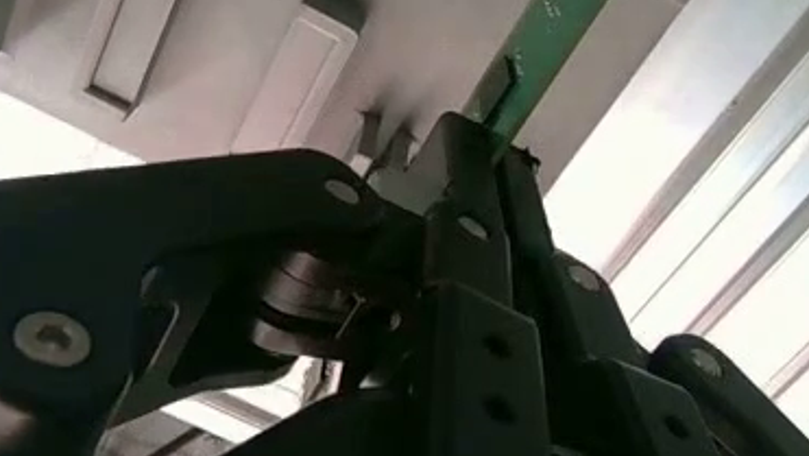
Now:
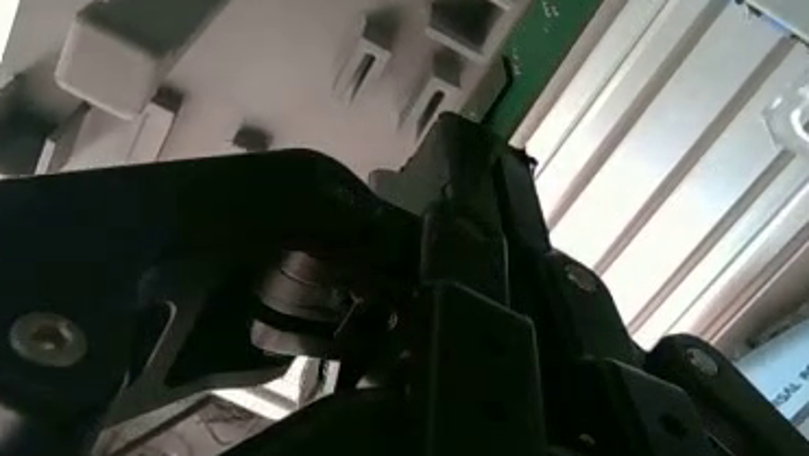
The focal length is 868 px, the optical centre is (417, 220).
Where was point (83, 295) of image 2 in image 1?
on the gripper
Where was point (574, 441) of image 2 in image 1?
on the gripper
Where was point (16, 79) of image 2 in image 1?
out of view
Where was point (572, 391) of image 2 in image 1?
on the gripper
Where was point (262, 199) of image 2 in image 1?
on the gripper
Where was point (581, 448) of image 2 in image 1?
on the gripper
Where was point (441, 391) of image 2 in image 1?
on the gripper
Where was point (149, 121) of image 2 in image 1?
out of view
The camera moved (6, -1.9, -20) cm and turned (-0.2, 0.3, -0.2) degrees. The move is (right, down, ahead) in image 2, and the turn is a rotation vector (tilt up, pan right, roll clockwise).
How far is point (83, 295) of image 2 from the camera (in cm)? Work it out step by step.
Same point in image 1: it moves with the camera, so can't triangulate
Depth ≈ 8.1 cm
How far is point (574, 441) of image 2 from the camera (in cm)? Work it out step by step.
Same point in image 1: it moves with the camera, so can't triangulate
Depth ≈ 10.1 cm
